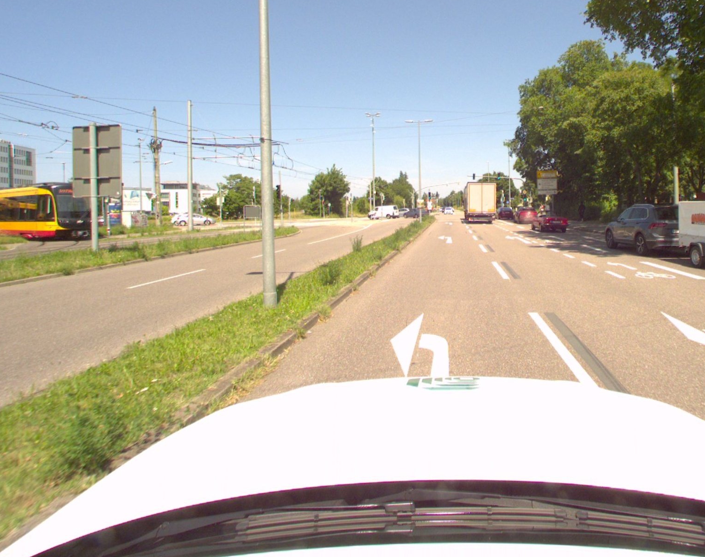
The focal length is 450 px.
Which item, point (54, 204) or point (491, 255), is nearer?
point (491, 255)

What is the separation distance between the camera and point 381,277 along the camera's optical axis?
10.2 meters

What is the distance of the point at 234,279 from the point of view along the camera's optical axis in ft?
36.6

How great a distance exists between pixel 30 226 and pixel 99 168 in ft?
57.0

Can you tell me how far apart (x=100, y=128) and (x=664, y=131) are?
90.0ft

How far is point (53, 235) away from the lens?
29290mm

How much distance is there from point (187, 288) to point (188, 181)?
29.5 metres

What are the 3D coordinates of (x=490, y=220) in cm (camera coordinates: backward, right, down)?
(-3843, 1240, -499)

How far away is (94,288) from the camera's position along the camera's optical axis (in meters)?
11.1

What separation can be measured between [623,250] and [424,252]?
696cm

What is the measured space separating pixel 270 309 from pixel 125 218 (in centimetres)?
4218

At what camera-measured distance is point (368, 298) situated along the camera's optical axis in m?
7.87

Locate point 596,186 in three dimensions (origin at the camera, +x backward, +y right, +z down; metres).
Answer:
(-37.77, 22.74, -8.11)

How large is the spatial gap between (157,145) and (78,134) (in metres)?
28.5

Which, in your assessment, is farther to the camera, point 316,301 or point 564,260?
point 564,260

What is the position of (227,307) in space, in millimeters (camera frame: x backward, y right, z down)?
(-7051, -1700, 363)

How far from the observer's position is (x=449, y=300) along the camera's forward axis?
730 centimetres

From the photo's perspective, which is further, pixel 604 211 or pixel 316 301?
pixel 604 211

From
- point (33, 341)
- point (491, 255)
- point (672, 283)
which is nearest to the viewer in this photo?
point (33, 341)

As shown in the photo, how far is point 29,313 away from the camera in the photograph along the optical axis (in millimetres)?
8608

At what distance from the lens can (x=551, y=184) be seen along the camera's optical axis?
47019 mm

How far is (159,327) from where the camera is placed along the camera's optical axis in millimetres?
6811

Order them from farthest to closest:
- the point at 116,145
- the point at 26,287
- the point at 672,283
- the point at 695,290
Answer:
the point at 116,145 → the point at 26,287 → the point at 672,283 → the point at 695,290
